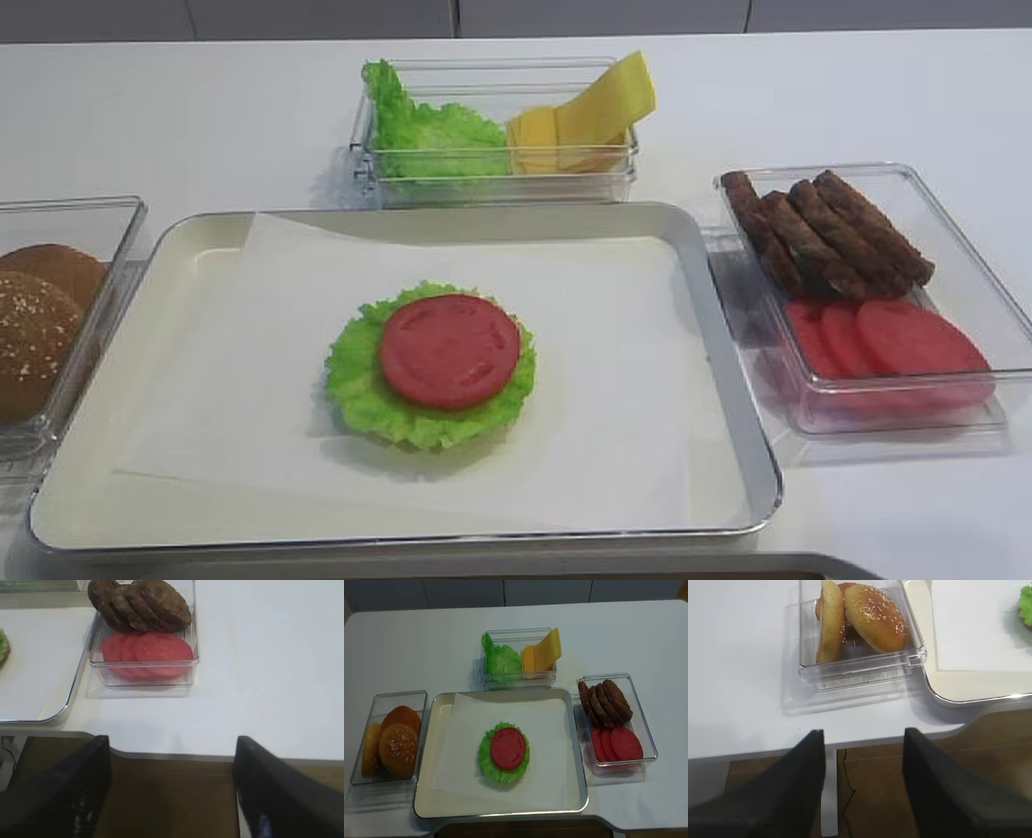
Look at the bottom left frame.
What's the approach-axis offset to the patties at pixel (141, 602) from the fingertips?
26.9 centimeters.
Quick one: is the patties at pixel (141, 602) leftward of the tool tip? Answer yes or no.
Yes.
